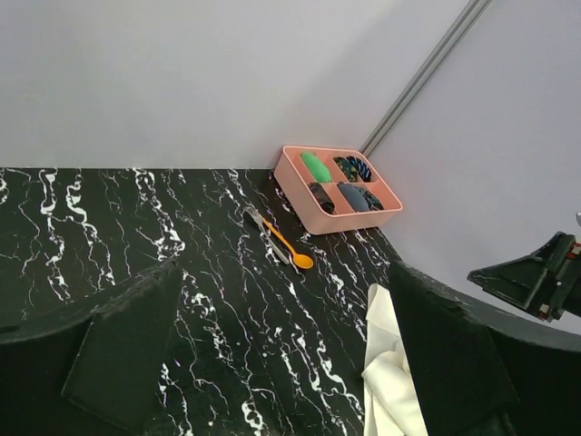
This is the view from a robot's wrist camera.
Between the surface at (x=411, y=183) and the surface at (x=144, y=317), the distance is 95.1 centimetres.
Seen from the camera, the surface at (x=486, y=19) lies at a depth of 79.1 centimetres.
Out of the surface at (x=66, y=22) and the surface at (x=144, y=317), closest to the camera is the surface at (x=144, y=317).
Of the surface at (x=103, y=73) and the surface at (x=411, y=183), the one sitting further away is the surface at (x=411, y=183).
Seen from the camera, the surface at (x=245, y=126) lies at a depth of 78.3 centimetres.
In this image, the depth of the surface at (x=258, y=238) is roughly 75.8 centimetres.
